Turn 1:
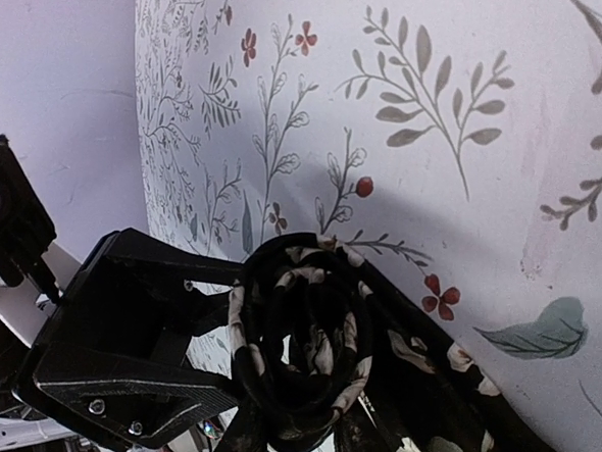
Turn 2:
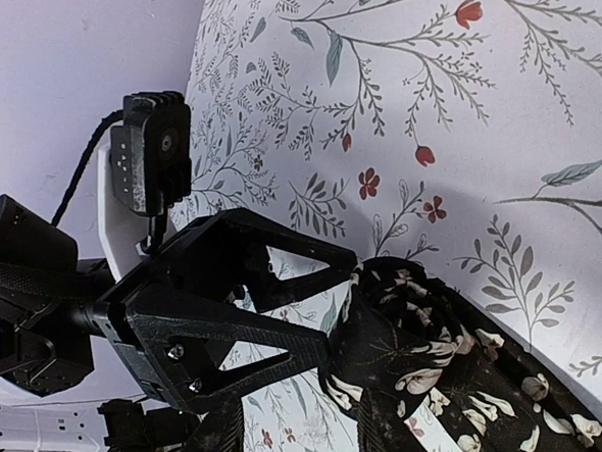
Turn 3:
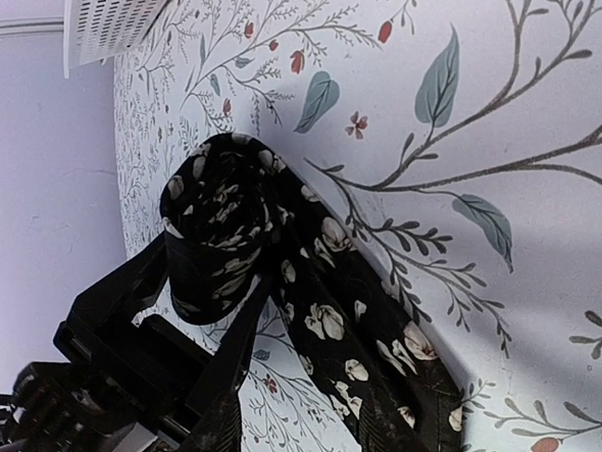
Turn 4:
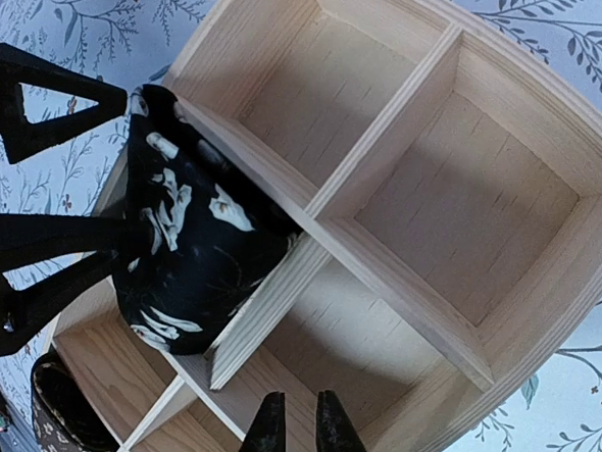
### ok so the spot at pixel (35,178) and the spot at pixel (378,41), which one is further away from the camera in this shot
the spot at pixel (35,178)

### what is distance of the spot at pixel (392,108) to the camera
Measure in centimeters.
approx. 9.1 centimeters

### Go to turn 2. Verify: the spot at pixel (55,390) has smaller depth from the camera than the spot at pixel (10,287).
no

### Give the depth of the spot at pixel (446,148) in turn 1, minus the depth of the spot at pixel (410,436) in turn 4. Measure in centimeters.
-2.4 centimeters

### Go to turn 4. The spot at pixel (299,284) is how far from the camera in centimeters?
approx. 10.5 centimeters

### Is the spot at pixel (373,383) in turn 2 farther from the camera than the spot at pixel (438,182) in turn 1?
yes

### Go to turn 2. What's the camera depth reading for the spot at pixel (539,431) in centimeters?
approx. 9.6 centimeters

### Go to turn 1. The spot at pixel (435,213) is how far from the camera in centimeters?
approx. 8.1 centimeters

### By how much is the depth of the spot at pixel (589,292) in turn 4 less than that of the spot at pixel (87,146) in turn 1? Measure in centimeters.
41.6 centimeters

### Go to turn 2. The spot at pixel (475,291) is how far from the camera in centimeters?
approx. 13.5 centimeters

